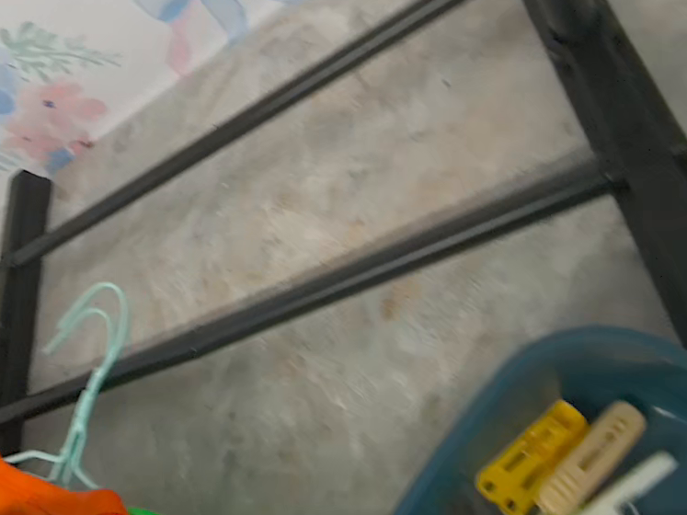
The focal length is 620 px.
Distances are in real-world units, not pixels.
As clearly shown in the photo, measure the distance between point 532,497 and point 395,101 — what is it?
254 millimetres

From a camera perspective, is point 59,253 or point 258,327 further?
point 59,253

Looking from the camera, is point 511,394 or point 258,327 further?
point 258,327

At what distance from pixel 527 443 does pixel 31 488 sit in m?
0.277

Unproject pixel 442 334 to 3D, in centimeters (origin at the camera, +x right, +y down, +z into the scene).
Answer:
(5.3, 3.9, 38.5)

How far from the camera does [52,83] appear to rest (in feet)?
1.992

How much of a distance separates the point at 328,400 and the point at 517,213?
0.519 feet

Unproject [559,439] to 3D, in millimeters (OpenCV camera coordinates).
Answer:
(93, 74, 316)

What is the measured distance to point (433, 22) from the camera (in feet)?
1.404

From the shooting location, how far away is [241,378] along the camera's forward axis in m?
0.448

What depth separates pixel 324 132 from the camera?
1.578 feet

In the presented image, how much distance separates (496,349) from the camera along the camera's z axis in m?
0.367

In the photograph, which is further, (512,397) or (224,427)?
(224,427)

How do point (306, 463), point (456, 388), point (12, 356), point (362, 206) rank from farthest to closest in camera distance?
point (12, 356), point (362, 206), point (306, 463), point (456, 388)

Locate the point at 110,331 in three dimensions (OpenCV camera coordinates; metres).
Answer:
(-0.207, 0.061, 0.527)

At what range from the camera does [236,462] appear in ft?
1.411

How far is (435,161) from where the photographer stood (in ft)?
1.384

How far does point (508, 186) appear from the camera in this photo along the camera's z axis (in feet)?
1.283

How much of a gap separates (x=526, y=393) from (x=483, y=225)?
0.087 meters

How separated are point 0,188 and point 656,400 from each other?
0.728 meters

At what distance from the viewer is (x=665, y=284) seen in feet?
0.990

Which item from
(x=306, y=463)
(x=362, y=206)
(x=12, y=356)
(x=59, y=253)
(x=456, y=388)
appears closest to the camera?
(x=456, y=388)

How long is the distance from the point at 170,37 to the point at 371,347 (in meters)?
0.370
